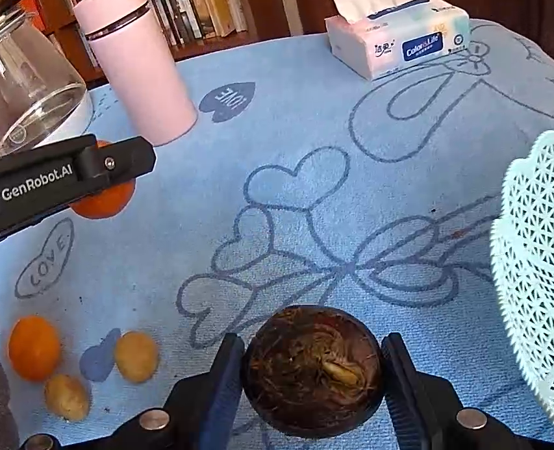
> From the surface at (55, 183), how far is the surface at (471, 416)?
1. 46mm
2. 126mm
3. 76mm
2
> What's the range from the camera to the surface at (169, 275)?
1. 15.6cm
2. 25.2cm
2
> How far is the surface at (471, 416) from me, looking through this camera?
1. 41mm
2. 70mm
2
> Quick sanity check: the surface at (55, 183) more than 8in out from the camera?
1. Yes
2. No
2
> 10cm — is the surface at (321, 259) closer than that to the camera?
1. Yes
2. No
2
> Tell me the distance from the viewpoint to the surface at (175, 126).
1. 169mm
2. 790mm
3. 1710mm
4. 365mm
4
